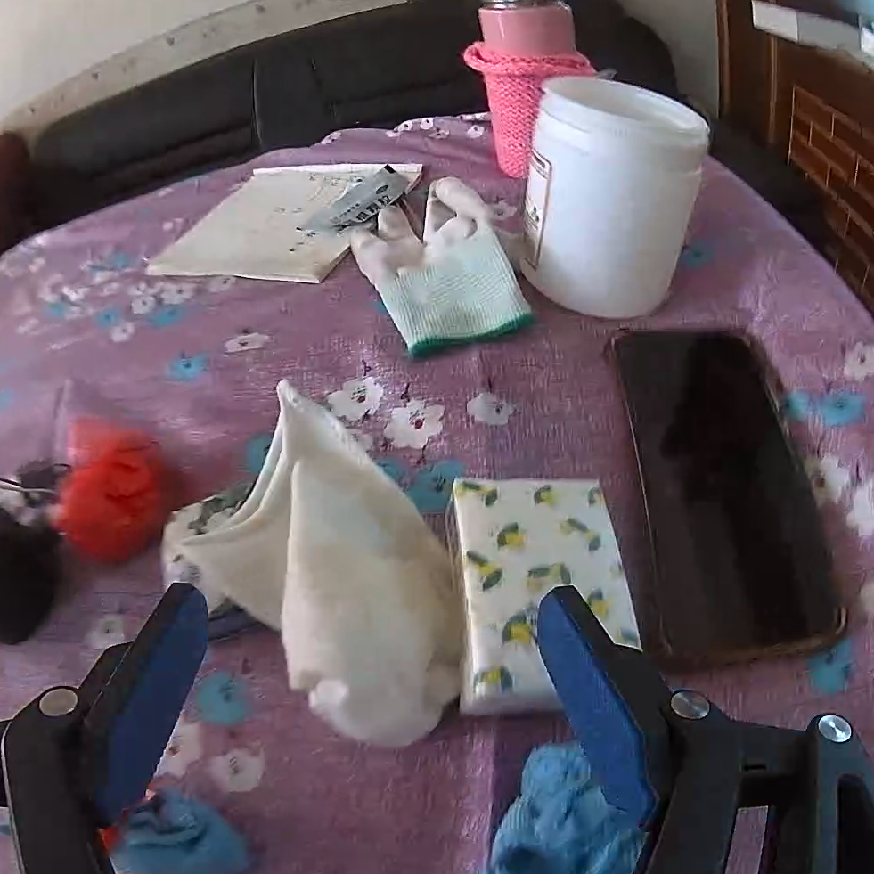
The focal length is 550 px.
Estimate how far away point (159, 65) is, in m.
1.305
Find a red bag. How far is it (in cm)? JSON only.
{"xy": [112, 489], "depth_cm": 22.3}
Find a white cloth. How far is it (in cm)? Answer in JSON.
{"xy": [354, 571], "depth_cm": 16.5}
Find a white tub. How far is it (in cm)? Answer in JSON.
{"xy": [611, 206], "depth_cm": 21.1}
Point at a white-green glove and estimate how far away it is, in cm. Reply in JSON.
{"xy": [452, 276], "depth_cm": 26.8}
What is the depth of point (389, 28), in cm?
108.1
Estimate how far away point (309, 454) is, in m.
0.192
